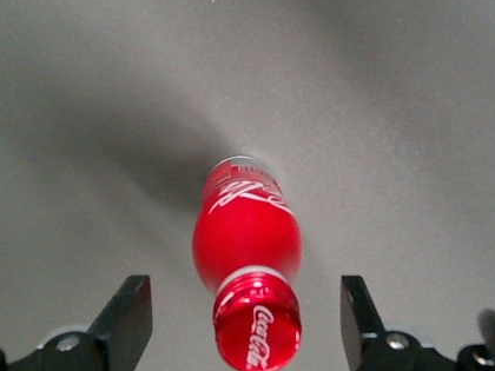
how much distance between gripper fingers and the bottle
In inches, please. -> 1.0 in
